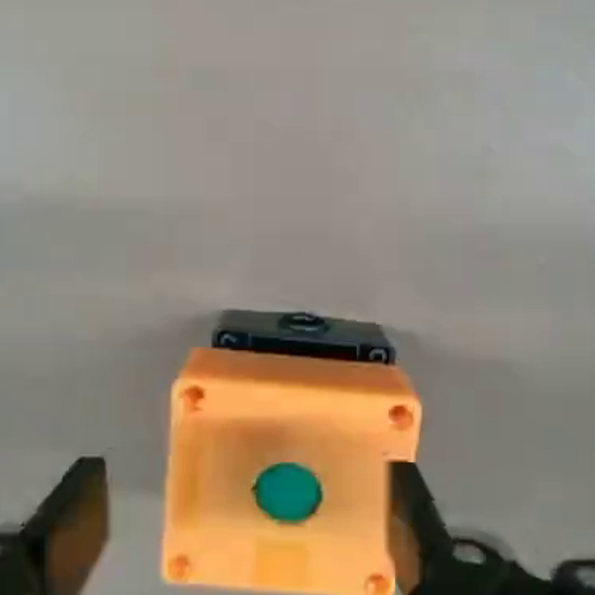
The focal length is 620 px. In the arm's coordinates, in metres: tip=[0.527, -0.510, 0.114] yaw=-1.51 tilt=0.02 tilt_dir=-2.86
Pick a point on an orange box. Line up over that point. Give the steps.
Orange box: pixel (250, 413)
Going straight down, the gripper lands at: (257, 424)
Error right in the image: about -0.002 m
Error up in the image: about 0.003 m
Image right, in the arm's axes = (cos(yaw), sin(yaw)) = (cos(-1.51), sin(-1.51)) = (0.061, -0.998)
Image up, in the arm's axes = (-sin(yaw), cos(yaw)) = (0.998, 0.061)
Move = error right * image right + error up * image up = -0.002 * (0.061, -0.998) + 0.003 * (0.998, 0.061) = (0.003, 0.002) m
New position = tip + move = (0.527, -0.510) + (0.003, 0.002) = (0.530, -0.508) m
Length of the move = sqrt(0.003^2 + 0.002^2) = 0.004 m
Lined up before moving (within 0.02 m)? 0.004 < 0.02, so yes
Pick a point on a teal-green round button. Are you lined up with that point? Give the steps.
Teal-green round button: pixel (288, 490)
Going straight down, the gripper lands at: (257, 424)
Error right in the image: about 0.010 m
Error up in the image: about -0.022 m
Image right, in the arm's axes = (cos(yaw), sin(yaw)) = (cos(-1.51), sin(-1.51)) = (0.061, -0.998)
Image up, in the arm's axes = (-sin(yaw), cos(yaw)) = (0.998, 0.061)
Move = error right * image right + error up * image up = 0.010 * (0.061, -0.998) + (-0.022) * (0.998, 0.061) = (-0.021, -0.011) m
New position = tip + move = (0.527, -0.510) + (-0.021, -0.011) = (0.506, -0.521) m
Length of the move = sqrt((-0.021)^2 + (-0.011)^2) = 0.024 m
Lined up (within 0.02 m)? 0.024 >= 0.02, so no
